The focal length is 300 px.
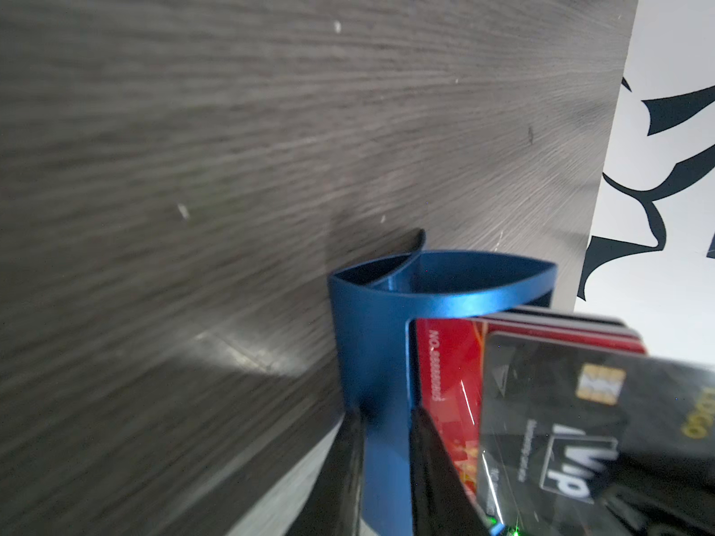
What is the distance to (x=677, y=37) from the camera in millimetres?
326

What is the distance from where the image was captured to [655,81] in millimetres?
351

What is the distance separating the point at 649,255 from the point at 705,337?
13.9 centimetres

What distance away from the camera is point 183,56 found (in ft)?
0.158

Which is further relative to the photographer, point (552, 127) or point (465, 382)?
point (552, 127)

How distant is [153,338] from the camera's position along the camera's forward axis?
5.5 centimetres

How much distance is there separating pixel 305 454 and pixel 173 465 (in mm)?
38

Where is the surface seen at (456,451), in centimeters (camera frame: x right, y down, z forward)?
(2.8, 4.8, 8.3)

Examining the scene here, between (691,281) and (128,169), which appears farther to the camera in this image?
(691,281)

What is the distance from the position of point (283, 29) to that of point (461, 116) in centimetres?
7.1

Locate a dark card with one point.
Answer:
(594, 418)

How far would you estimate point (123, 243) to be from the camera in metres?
0.049

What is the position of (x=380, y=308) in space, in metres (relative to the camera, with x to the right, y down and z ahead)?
(0.006, 0.009, 0.070)

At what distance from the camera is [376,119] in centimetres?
7.8

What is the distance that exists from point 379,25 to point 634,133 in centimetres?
50.2

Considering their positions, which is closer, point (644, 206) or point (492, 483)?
point (492, 483)

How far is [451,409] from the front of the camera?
79mm

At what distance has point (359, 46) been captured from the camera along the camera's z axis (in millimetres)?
69
